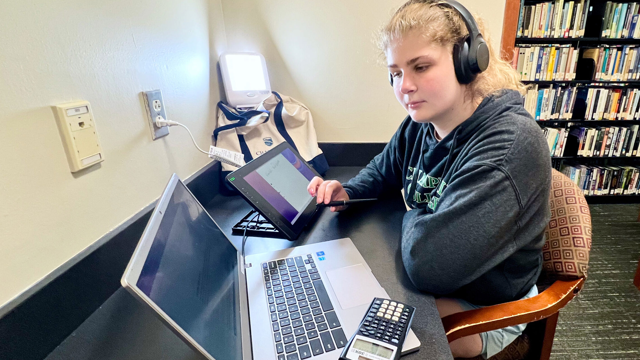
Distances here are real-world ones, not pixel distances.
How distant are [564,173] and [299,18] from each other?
2442 mm

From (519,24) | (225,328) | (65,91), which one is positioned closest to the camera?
(225,328)

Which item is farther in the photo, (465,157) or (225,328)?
(465,157)

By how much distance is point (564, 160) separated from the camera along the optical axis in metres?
2.48

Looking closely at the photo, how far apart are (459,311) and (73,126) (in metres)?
0.85

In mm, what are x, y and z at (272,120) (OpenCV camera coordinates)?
(-185, -235, 1264)

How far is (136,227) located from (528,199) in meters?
0.81

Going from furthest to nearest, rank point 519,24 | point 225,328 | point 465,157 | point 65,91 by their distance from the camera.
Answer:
point 519,24 > point 465,157 > point 65,91 > point 225,328

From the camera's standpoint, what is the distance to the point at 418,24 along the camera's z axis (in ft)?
2.24

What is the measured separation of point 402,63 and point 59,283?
0.76m

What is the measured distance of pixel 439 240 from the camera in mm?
622

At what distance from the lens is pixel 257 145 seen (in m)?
1.21

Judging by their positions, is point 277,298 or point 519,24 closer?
point 277,298

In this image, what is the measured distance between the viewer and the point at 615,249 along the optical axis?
1.84 meters

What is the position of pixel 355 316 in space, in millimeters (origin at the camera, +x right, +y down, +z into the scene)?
(60, 227, 536)

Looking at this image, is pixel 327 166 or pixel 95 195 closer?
pixel 95 195

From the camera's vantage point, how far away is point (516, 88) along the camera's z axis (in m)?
0.80

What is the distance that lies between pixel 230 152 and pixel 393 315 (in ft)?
2.28

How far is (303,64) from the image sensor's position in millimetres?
1336

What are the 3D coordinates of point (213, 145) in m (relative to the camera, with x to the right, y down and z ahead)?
(-0.40, -0.13, 1.22)

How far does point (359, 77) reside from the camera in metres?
1.34

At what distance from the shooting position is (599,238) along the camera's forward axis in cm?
196

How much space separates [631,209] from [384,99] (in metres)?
2.35
